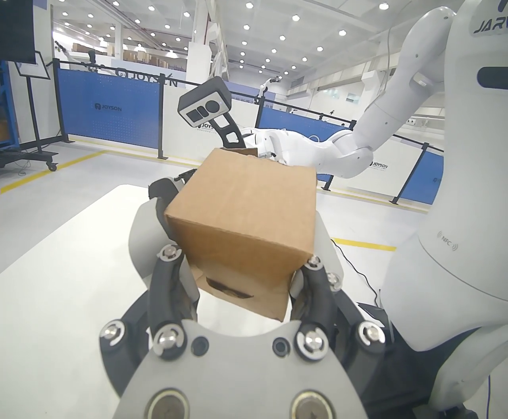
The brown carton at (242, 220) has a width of 7.4 centimetres.
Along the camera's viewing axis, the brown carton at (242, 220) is 9.2 centimetres out.
